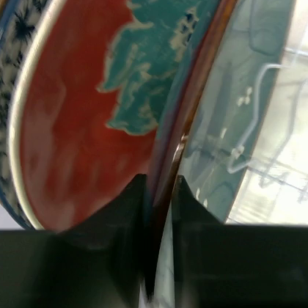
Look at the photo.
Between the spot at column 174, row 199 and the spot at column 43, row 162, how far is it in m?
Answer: 0.067
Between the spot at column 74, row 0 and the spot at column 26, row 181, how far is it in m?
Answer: 0.079
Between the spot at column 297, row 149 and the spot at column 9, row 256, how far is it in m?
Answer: 0.272
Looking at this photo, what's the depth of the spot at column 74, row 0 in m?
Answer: 0.111
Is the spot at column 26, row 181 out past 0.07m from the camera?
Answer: Yes.
